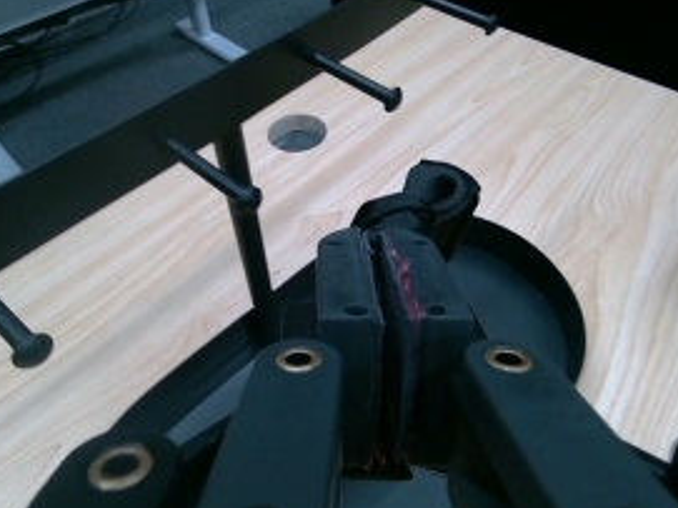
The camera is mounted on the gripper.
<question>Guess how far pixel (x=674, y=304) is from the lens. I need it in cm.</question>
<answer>I'd estimate 34.0 centimeters.</answer>
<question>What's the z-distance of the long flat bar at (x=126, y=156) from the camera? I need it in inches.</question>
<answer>I'd say 6.2 inches.</answer>
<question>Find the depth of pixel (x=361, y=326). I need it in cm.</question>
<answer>About 8.2 centimeters.</answer>
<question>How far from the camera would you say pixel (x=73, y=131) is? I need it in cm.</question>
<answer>145.9 centimeters.</answer>
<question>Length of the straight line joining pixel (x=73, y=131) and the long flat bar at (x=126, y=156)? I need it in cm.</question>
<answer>Around 149.7 centimeters.</answer>
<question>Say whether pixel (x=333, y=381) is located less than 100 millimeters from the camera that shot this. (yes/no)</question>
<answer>Yes.</answer>
